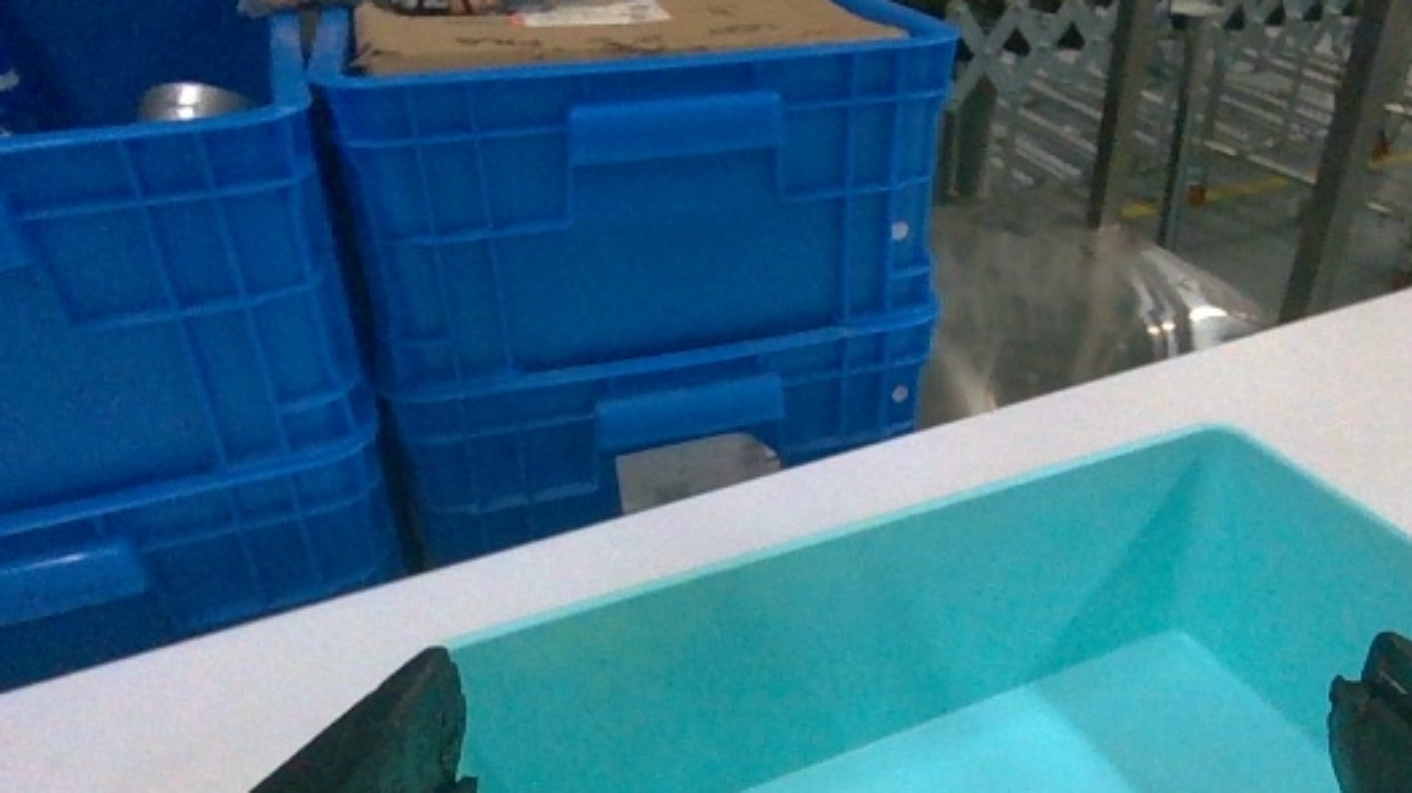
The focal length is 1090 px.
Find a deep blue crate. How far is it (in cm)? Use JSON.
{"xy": [647, 204], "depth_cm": 54.4}
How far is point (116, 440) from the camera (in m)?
0.462
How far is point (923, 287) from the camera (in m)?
0.639
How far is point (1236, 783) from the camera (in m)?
0.391
